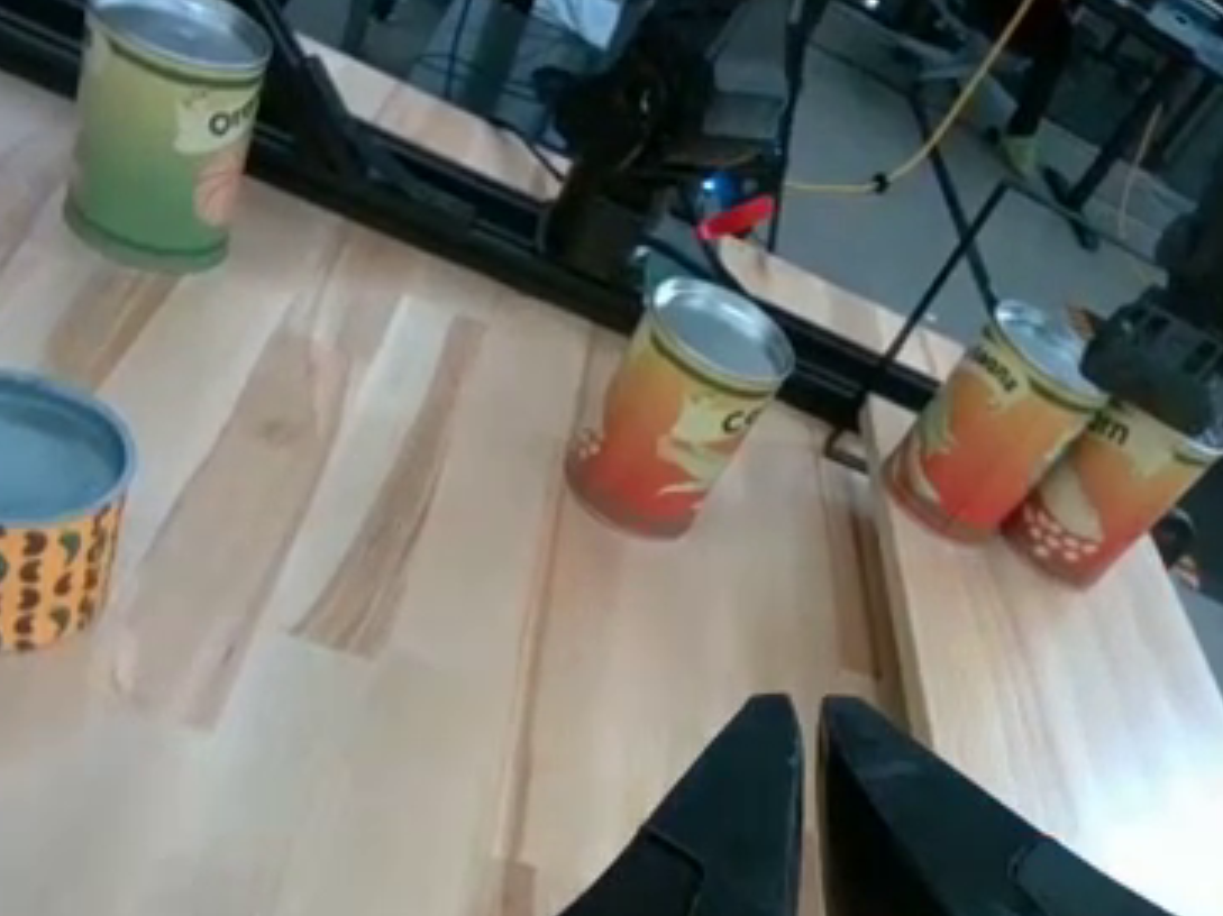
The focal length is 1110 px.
**Question:** Please work out how wide the orange can at (1005, 419) is. (Unit: centimetres) Digits only.
**Answer:** 6.0

**Question:** Say the depth of the orange can at (1005, 419). (Unit: centimetres) Digits only.
**Answer:** 49.9

**Question:** At what distance from the camera does the red-orange can at (1130, 463) appear, in centimetres? Digits only.
**Answer:** 51.3

**Question:** How long is the orange can at (1005, 419), in centimetres? Digits only.
**Answer:** 11.1

